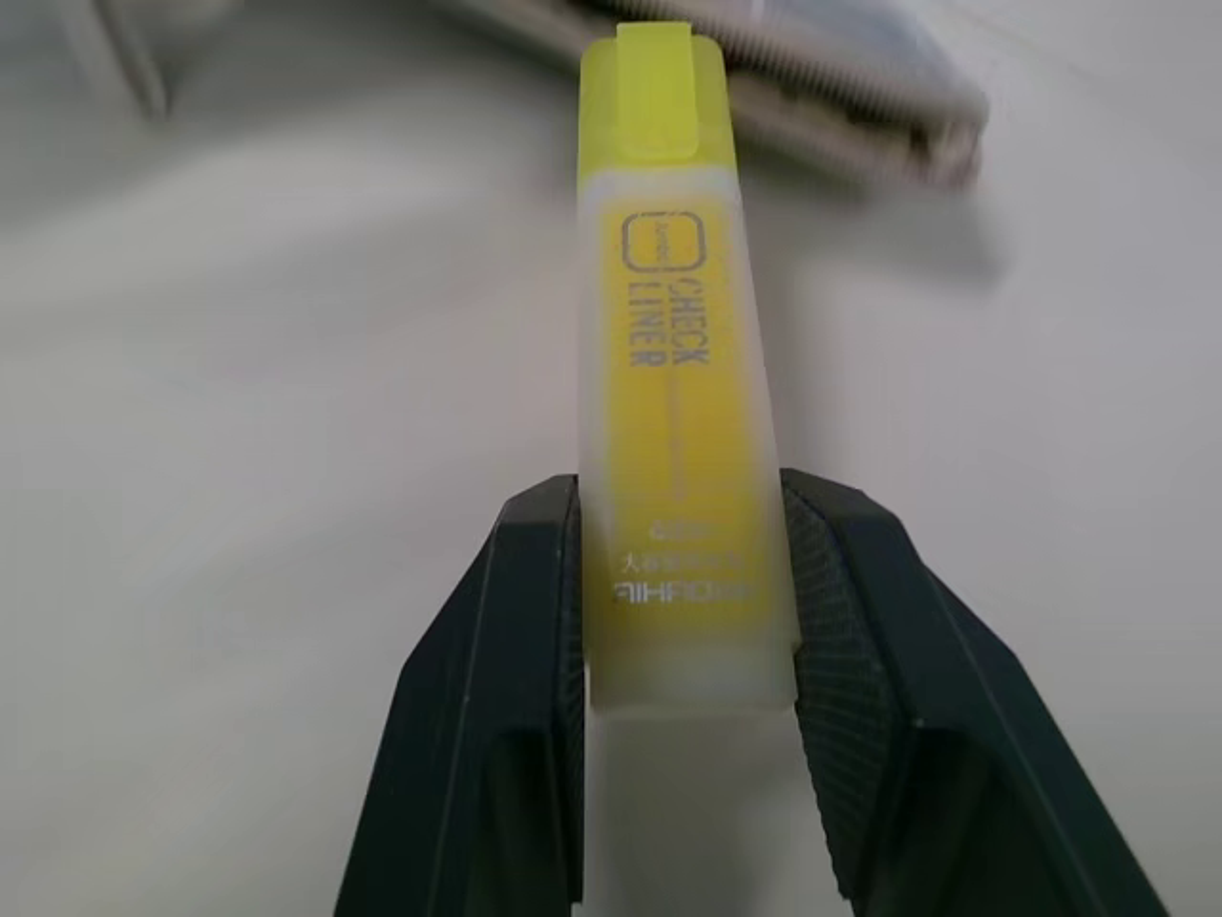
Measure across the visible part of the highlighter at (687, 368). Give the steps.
True span: about 2.3 cm
Opposite edges: (579, 375), (762, 364)
Span in pixels = sqrt((762 - 579)^2 + (375 - 364)^2) = 183 px
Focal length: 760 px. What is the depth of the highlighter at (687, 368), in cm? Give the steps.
Distance = focal length * true span / span in pixels = 760 * 2.3 / 183 = 9.6 cm
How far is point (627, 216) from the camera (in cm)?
10.5
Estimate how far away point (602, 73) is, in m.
0.120
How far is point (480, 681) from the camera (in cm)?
6.3
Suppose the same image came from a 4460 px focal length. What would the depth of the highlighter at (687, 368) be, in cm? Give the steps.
Distance = focal length * true span / span in pixels = 4460 * 2.3 / 183 = 56.1 cm
